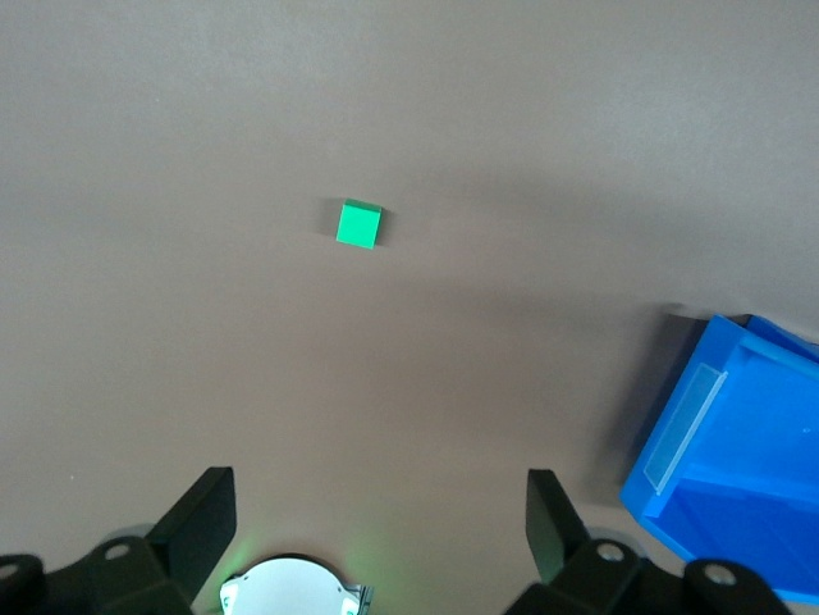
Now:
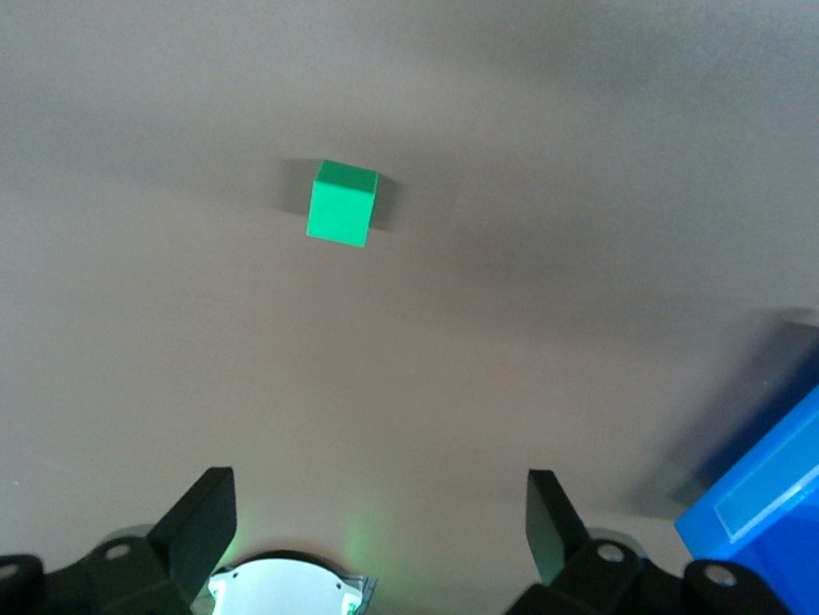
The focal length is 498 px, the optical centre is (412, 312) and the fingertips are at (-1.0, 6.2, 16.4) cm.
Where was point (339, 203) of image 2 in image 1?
[357, 218]
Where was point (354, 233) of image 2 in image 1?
[366, 239]
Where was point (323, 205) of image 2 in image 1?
[347, 219]
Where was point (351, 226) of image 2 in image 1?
[364, 234]
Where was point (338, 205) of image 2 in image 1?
[357, 220]
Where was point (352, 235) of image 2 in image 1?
[365, 240]
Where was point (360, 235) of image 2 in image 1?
[370, 240]
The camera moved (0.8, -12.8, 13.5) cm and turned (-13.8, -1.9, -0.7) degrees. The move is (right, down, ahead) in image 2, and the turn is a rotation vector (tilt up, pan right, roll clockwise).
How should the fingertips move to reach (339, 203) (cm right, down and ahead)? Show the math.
Match in image 1: (357, 218)
Lens distortion: small
Corrected for the turn = (357, 218) rotated by (13.8, 1.9, 0.7) degrees = (372, 85)
Parallax in y = 85 − 203 = -118 px
Pixels from centre = 85 − 312 = -227 px
Depth = (focal length × move down − pixels from centre × move ahead) / parallax = (498 × (-12.8) − (-227) × 13.5) / (-118) = (-6374.4 − (-3064.5)) / (-118) = -3309.9 / (-118) = 28.1 cm
Right of the camera = (x − centre x) × depth / focal length = (339 − 412) × 28.1 / 498 = -4.1 cm
Down from the camera = (y − centre y) × depth / focal length = (203 − 312) × 28.1 / 498 = -6.2 cm
From the fingertips = (right, down, depth) − fingertips = (-4.1, -6.2, 28.1) − (-1.0, 6.2, 16.4) = (-3.1, -12.4, 11.7) cm
Between the fingers? no
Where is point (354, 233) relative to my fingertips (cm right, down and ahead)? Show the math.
Match in image 1: (366, 239)
Lens distortion: small
Corrected for the turn = (366, 239) rotated by (13.8, 1.9, 0.7) degrees = (382, 109)
Parallax in y = 109 − 233 = -124 px
Pixels from centre = 109 − 312 = -203 px
Depth = (focal length × move down − pixels from centre × move ahead) / parallax = (498 × (-12.8) − (-203) × 13.5) / (-124) = (-6374.4 − (-2740.5)) / (-124) = -3633.9 / (-124) = 29.3 cm
Right of the camera = (x − centre x) × depth / focal length = (354 − 412) × 29.3 / 498 = -3.4 cm
Down from the camera = (y − centre y) × depth / focal length = (233 − 312) × 29.3 / 498 = -4.6 cm
From the fingertips = (right, down, depth) − fingertips = (-3.4, -4.6, 29.3) − (-1.0, 6.2, 16.4) = (-2.4, -10.8, 12.9) cm
Between the fingers? no
